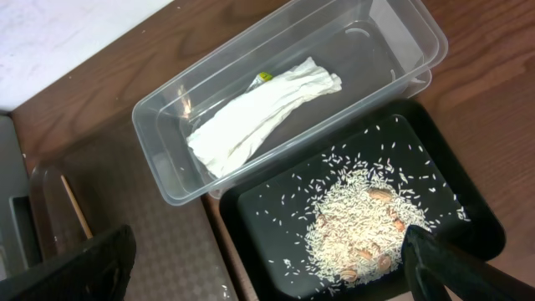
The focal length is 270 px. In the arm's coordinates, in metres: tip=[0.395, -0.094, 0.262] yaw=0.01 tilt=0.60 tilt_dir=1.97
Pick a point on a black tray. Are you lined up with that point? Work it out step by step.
Black tray: pixel (276, 201)
Going straight down, the gripper lands at: (319, 201)
Gap right in the image ≈ -0.057 m
Gap up in the image ≈ -0.001 m
Image right, in the arm's axes = (cos(yaw), sin(yaw)) = (cos(0.01), sin(0.01)) = (1.000, 0.010)
Image up, in the arm's axes = (-sin(yaw), cos(yaw)) = (-0.010, 1.000)
Move = gap right · image right + gap up · image up = -0.057 · (1.000, 0.010) + (-0.001) · (-0.010, 1.000) = (-0.057, -0.002) m
Goal = tip + move = (0.395, -0.094) + (-0.057, -0.002) = (0.338, -0.096) m
Length of the move = √((-0.057)² + (-0.002)²) = 0.057 m
Lined up (within 0.02 m)? 0.057 ≥ 0.02, so no
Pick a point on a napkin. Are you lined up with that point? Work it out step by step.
Napkin: pixel (260, 118)
Going straight down, the gripper lands at: (319, 201)
Gap right in the image ≈ -0.068 m
Gap up in the image ≈ 0.104 m
Image right, in the arm's axes = (cos(yaw), sin(yaw)) = (cos(0.01), sin(0.01)) = (1.000, 0.010)
Image up, in the arm's axes = (-sin(yaw), cos(yaw)) = (-0.010, 1.000)
Move = gap right · image right + gap up · image up = -0.068 · (1.000, 0.010) + 0.104 · (-0.010, 1.000) = (-0.069, 0.103) m
Goal = tip + move = (0.395, -0.094) + (-0.069, 0.103) = (0.326, 0.009) m
Length of the move = √((-0.069)² + 0.103²) = 0.124 m
Lined up (within 0.02 m)? 0.124 ≥ 0.02, so no
